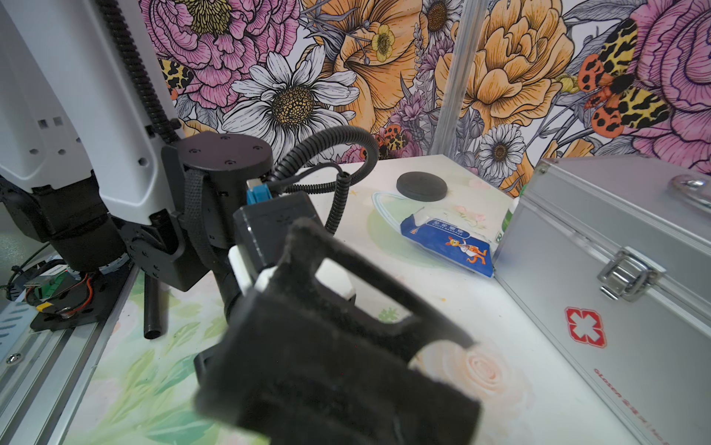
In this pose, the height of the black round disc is 0.015 m.
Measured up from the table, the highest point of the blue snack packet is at 0.036 m.
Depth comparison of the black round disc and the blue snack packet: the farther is the black round disc.
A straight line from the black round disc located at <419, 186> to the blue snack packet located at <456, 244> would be 0.209 m long.
